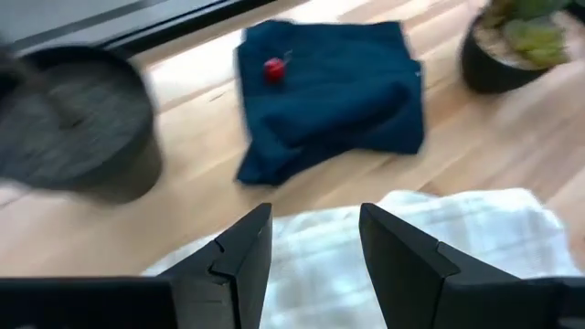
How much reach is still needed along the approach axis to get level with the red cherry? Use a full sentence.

Measured along the approach axis, the fingertips are short of the red cherry by 0.260 m.

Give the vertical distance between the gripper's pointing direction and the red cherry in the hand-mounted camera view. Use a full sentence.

In the eye-in-hand camera, the up/down gap between the gripper's aim and the red cherry is 0.050 m up.

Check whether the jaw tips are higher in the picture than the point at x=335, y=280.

Yes.

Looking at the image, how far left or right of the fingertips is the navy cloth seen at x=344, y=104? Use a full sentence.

The arm's lateral step to align the jaws with the navy cloth is 0.039 m right.

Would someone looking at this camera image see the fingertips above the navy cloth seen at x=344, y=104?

No.

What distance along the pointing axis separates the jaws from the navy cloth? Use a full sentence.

The remaining forward travel before the fingers are even with the navy cloth is 0.207 m.

